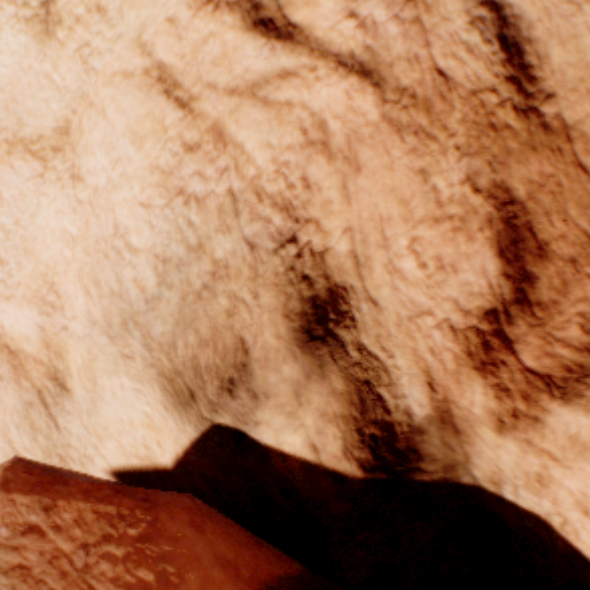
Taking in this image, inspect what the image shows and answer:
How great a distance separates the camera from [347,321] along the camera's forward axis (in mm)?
3786

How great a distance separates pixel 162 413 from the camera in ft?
15.0

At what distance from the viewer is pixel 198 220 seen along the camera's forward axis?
4.28 meters

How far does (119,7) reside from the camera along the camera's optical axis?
219 inches

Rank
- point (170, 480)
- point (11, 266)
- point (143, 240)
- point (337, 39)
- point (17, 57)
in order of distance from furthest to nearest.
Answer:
point (17, 57) → point (11, 266) → point (170, 480) → point (143, 240) → point (337, 39)

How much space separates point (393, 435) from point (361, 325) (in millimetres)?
636

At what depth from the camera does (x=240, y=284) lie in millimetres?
4088

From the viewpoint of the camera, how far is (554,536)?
3.73 metres

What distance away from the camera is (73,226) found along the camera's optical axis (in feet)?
16.4

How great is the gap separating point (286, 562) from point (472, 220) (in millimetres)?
2078

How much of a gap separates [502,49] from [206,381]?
242cm

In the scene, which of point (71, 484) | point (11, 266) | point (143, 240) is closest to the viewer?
point (71, 484)

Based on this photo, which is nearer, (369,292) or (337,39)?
(369,292)

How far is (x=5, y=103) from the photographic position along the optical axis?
5.78 metres

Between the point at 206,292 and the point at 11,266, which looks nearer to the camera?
the point at 206,292

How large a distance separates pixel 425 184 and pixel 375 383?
3.65ft

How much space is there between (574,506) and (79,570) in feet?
8.62

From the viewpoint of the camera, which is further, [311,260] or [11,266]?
[11,266]

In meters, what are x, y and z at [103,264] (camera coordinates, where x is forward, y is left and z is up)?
(4.68, 1.43, 0.22)

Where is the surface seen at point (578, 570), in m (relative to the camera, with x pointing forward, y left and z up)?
(3.72, -1.51, -1.53)

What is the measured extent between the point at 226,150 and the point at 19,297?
7.27 feet

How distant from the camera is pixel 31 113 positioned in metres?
5.69

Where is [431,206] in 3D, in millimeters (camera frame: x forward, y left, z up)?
(3788, -691, 448)
